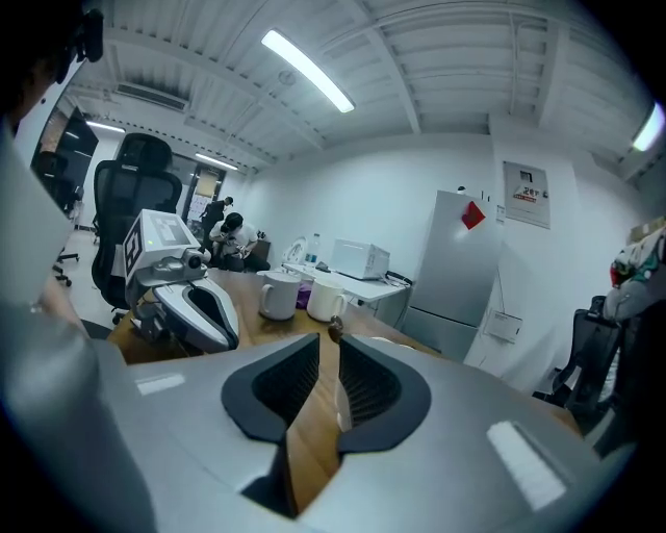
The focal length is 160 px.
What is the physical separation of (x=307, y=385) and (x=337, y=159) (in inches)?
110.40

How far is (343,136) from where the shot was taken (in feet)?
7.297

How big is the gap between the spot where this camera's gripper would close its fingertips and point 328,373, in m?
0.150

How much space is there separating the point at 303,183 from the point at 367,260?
2326 millimetres

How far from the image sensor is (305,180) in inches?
104.83

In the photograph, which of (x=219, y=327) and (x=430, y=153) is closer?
(x=219, y=327)

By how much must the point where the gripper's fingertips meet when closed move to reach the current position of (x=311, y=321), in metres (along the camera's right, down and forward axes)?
(-0.043, 0.088, 0.257)

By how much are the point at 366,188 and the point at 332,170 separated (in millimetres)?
788

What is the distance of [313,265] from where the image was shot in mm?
853

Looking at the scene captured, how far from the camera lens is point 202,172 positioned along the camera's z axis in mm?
3476

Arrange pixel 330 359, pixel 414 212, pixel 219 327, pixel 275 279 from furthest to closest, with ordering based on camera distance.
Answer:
pixel 414 212
pixel 275 279
pixel 330 359
pixel 219 327

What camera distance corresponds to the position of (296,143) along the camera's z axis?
268.9cm

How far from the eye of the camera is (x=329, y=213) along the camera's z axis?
2.240m

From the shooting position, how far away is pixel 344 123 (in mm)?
1930

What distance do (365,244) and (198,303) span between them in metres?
0.954

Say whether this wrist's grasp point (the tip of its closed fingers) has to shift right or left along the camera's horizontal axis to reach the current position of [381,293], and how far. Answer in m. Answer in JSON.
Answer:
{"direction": "right", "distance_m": 0.262}

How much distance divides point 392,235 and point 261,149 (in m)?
3.677

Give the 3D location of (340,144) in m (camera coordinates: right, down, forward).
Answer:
(0.141, -2.000, 2.296)

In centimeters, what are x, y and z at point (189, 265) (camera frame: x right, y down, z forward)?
(-18.0, 0.5, 15.9)

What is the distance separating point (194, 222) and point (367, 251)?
505.4 cm

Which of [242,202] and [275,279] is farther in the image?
[242,202]

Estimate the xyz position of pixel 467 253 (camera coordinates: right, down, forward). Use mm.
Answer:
(847, -56, 807)

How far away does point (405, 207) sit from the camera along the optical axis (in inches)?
63.13

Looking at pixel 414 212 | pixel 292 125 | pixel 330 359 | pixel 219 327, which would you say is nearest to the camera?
pixel 219 327

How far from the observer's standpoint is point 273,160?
136.28 inches

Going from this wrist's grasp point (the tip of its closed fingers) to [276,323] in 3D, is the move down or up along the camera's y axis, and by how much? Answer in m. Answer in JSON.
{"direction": "down", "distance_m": 0.076}

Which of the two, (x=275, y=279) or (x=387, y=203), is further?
(x=387, y=203)
